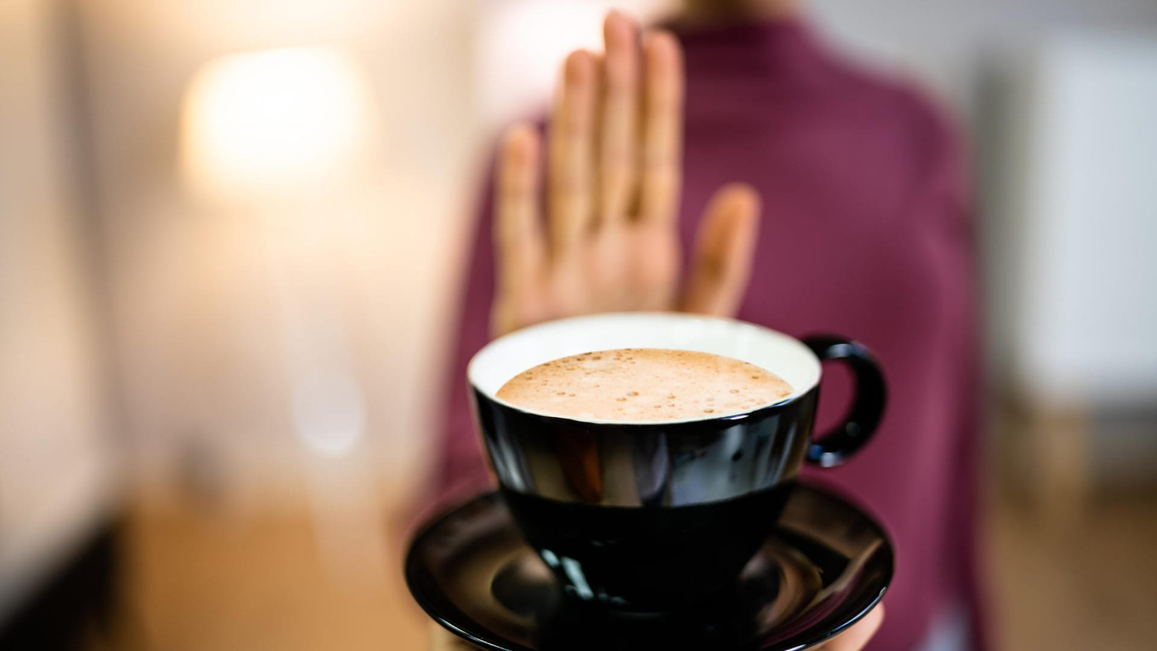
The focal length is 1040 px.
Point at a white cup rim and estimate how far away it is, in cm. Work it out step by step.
Location: (643, 336)
Edges: (470, 360), (810, 350)
Size in the image = sqrt((810 - 470)^2 + (360 - 350)^2) = 340 px
Physical size: about 9.7 cm
Distance from the camera = focal length * physical size / size in the image = 1040 * 9.7 / 340 = 29.7 cm
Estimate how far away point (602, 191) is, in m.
0.383
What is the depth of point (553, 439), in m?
0.257
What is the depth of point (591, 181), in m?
0.385
